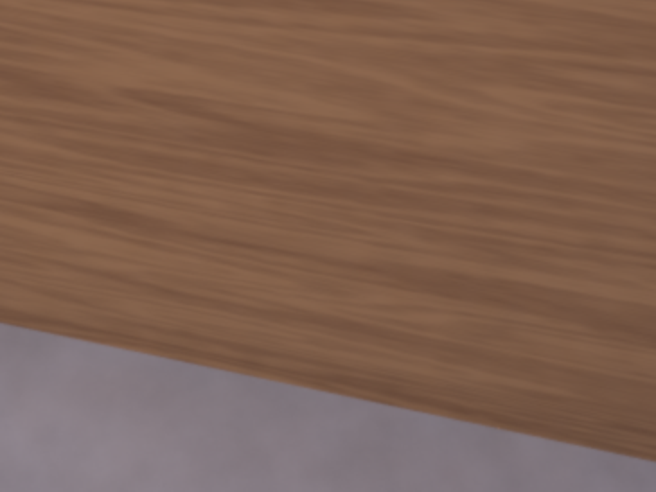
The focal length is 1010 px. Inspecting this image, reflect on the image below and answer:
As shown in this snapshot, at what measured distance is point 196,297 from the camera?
0.447 m

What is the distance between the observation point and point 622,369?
1.459 ft

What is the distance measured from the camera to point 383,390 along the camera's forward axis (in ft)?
1.586

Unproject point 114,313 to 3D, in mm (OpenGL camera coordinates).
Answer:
(-100, -32, -466)

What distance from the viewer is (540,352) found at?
0.444 m

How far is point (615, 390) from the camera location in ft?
1.500

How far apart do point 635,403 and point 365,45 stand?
0.221 metres

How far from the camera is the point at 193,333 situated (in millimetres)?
469

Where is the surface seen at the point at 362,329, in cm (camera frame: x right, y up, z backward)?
(1.4, -3.6, -44.8)

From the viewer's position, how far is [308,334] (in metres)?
0.457

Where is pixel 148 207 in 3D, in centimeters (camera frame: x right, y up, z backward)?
(-7.3, 1.5, -40.4)

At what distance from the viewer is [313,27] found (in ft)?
1.066

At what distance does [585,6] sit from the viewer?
0.309 meters
